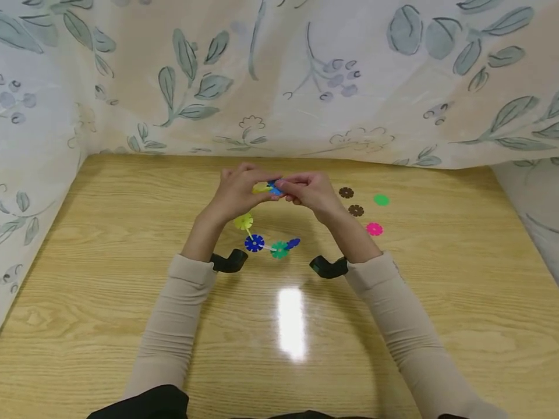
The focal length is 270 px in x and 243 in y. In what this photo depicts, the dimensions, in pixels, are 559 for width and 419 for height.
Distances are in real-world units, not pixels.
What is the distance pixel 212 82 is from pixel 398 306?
45.5 cm

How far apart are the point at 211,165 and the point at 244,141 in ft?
0.561

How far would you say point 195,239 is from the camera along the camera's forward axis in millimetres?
369

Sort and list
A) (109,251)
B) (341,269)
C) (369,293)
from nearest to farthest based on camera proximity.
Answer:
(369,293) < (341,269) < (109,251)

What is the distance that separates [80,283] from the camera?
486 millimetres

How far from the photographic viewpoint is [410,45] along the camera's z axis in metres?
0.396

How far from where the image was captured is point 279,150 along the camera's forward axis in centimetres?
59.1

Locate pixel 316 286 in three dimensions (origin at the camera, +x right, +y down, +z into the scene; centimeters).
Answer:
(6.7, 15.9, 51.3)

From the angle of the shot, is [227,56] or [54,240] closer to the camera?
[227,56]

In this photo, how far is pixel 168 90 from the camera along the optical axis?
1.541ft

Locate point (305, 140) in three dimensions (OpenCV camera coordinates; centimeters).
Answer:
(5.1, -15.3, 55.2)

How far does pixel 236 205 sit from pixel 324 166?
36.4 centimetres

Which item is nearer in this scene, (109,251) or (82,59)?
(82,59)

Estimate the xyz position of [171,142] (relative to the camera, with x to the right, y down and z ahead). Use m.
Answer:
(-0.233, -0.160, 0.575)

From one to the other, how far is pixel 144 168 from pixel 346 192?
488 mm

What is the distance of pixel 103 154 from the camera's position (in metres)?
0.669

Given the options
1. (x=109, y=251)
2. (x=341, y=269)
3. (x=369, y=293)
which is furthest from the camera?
(x=109, y=251)

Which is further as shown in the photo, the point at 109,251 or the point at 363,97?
the point at 109,251

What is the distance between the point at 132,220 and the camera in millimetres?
559

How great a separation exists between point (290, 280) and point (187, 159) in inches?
16.43

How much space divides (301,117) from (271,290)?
0.353m

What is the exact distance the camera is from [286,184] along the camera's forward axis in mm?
440

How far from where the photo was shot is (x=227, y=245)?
0.540m
